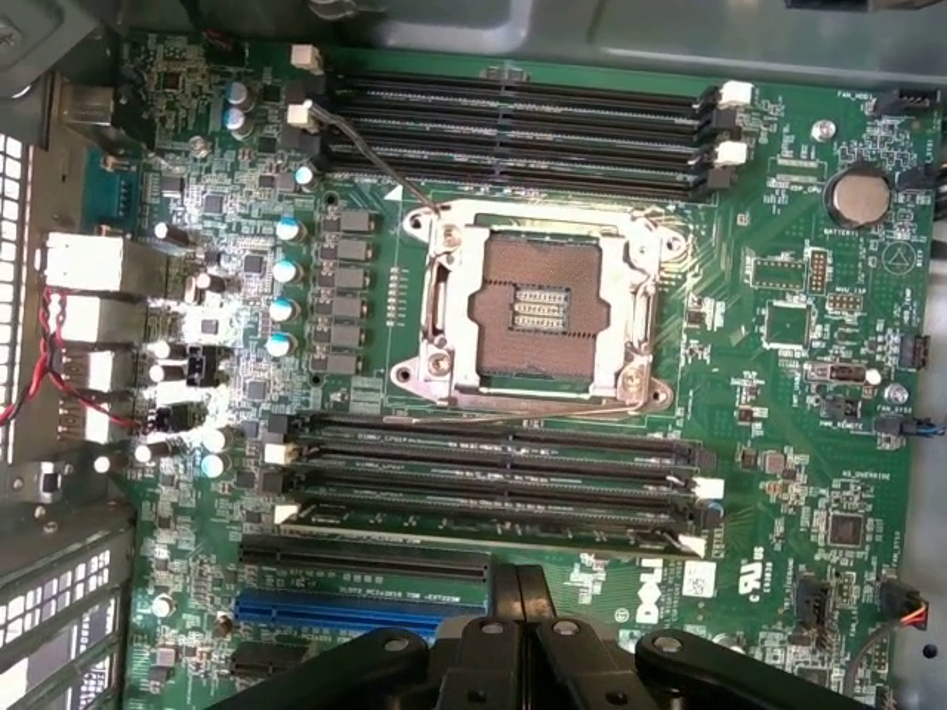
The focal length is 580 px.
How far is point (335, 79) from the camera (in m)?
0.20
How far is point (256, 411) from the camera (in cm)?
21.6
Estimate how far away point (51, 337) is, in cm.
19.0
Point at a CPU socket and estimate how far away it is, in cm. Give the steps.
Location: (537, 314)
Endpoints: (423, 300), (653, 319)
Apparent span = √((653 − 423)² + (319 − 300)²) = 231 px
Actual span ≈ 8.3 cm
Distance from the camera = focal length × actual span / apparent span = 580 × 8.3 / 231 = 20.8 cm
